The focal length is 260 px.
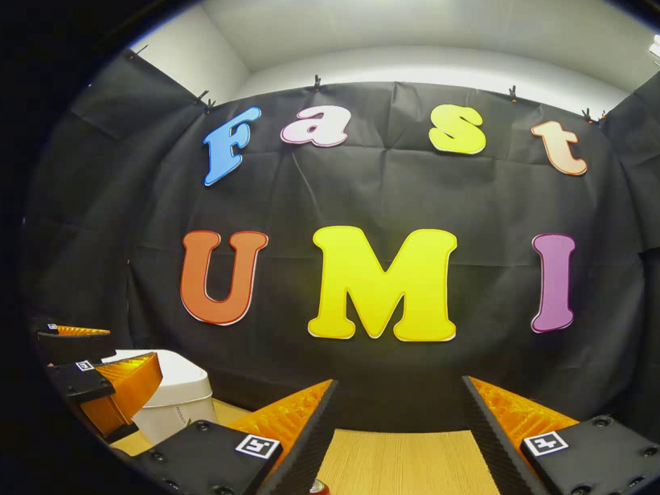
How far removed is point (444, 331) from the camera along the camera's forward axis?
0.529 m

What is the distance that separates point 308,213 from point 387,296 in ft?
1.075

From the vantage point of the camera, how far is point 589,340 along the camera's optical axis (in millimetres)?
414

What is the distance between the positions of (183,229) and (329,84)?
792 mm

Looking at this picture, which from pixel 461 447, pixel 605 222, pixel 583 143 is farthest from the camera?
pixel 583 143

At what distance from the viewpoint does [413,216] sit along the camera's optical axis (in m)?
0.625

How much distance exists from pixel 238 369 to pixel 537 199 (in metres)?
1.049

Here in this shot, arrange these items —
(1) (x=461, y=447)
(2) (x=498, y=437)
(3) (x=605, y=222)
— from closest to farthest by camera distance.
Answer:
(2) (x=498, y=437)
(1) (x=461, y=447)
(3) (x=605, y=222)

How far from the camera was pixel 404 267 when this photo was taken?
23.09 inches

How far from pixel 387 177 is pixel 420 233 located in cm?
21.2

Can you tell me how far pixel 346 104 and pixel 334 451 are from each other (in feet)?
3.970

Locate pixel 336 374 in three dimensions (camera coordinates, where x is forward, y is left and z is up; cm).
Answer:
(58.0, 0.3, -36.1)

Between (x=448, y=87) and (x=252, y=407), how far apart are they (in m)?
1.442

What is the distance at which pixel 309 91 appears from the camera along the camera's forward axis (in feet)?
2.734

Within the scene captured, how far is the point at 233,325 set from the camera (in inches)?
26.12

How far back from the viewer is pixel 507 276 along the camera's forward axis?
1.698ft

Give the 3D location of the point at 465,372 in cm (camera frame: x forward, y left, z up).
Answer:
(50.1, -31.9, -35.6)

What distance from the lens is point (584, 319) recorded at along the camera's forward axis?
0.435 meters

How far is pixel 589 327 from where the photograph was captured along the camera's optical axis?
0.423 metres

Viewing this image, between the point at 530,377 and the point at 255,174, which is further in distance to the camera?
the point at 255,174

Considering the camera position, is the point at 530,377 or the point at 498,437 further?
the point at 530,377

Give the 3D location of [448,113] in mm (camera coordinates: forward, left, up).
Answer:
(707, -362, 539)

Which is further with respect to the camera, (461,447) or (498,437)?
(461,447)
